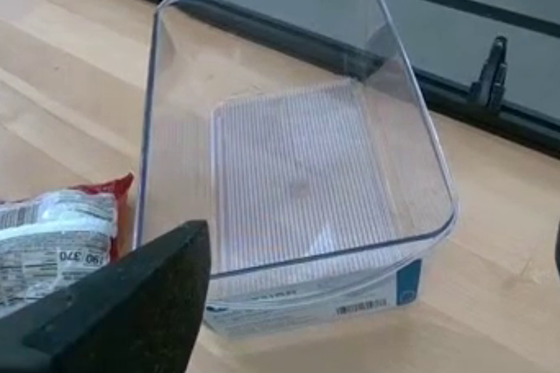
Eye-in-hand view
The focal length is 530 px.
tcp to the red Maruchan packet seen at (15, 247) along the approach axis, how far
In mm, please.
Around 185 mm.
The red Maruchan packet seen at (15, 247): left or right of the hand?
Left.
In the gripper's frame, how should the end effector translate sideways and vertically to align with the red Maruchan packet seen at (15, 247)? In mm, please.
Left: 207 mm / down: 111 mm.
